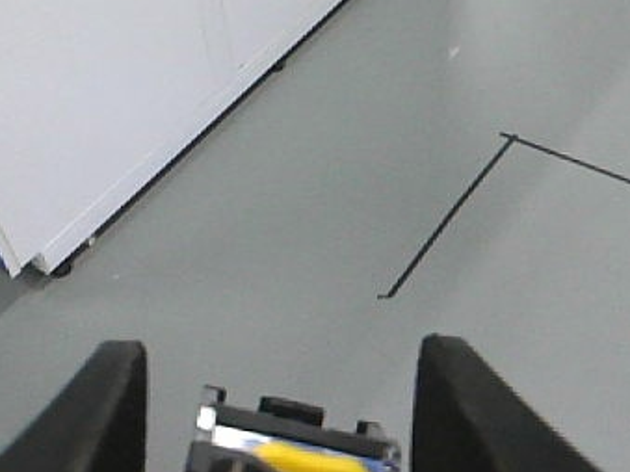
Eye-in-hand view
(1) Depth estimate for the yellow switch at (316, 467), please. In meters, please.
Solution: It's 0.141 m away.
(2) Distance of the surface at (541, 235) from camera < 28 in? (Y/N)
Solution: N
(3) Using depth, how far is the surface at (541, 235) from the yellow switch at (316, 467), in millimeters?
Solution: Just about 1434 mm.
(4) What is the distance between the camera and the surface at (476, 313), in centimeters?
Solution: Maybe 143.4 cm.
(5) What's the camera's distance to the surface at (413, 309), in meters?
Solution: Roughly 1.446 m.
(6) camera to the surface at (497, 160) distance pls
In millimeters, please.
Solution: Somewhere near 1645 mm.
